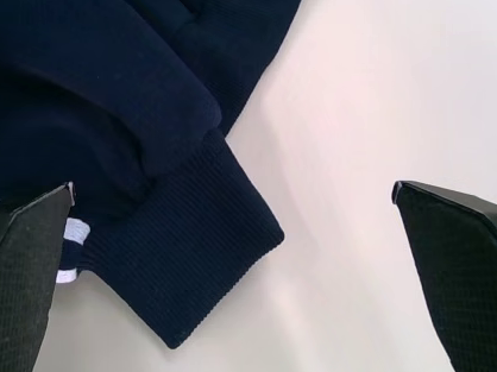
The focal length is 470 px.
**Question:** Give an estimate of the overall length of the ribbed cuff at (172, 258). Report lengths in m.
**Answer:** 0.054

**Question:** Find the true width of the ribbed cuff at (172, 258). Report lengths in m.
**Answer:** 0.038

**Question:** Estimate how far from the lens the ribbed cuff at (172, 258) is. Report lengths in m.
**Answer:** 0.148

